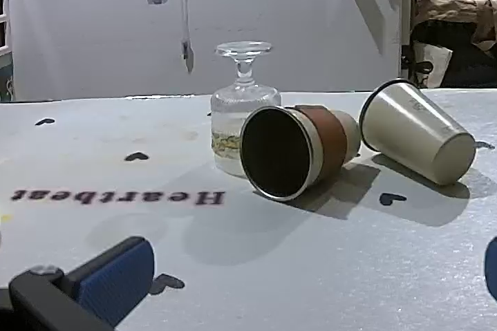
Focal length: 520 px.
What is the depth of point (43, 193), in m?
0.447
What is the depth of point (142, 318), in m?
0.287
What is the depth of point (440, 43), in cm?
145.6
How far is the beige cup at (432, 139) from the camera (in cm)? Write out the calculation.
True span ≈ 12.0 cm
Edges: (366, 102), (472, 161)
Apparent span = √((472 − 366)² + (161 − 102)²) = 121 px
Depth = focal length × true span ÷ apparent span = 520 × 12.0 ÷ 121 = 51.6 cm
